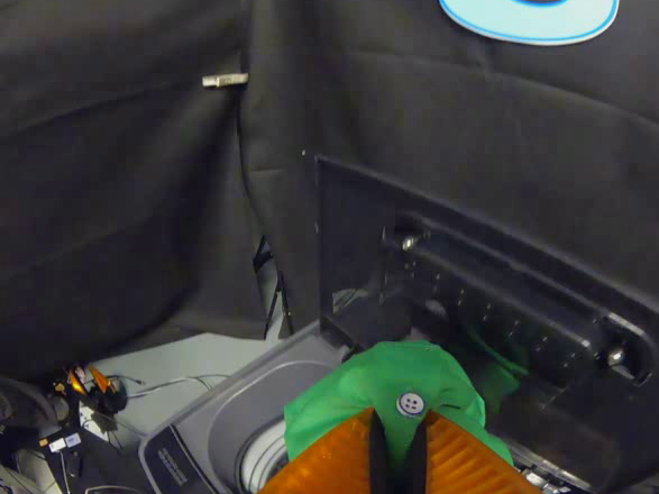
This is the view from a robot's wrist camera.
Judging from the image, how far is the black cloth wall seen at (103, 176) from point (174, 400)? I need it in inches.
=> 33.3 in
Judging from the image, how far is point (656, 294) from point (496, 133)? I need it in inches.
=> 16.3 in
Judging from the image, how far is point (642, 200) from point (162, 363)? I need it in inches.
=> 58.6 in
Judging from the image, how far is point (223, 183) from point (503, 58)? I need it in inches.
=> 29.9 in
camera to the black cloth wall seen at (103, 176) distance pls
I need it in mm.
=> 795 mm
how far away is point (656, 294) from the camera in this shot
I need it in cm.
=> 41.5 cm
